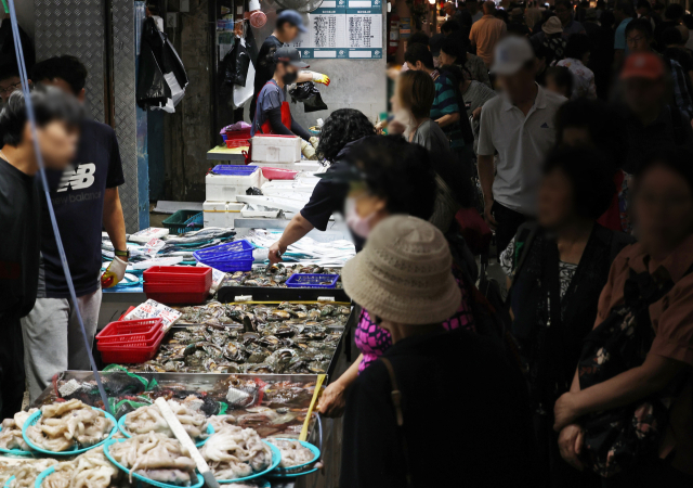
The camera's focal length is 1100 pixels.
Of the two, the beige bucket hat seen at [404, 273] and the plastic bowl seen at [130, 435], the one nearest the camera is the beige bucket hat.
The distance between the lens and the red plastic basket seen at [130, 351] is 5.0 m.
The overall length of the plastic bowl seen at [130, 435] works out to 0.3 m.
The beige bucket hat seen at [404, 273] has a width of 0.3 m.
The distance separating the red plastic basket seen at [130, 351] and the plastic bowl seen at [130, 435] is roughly 1.2 m.
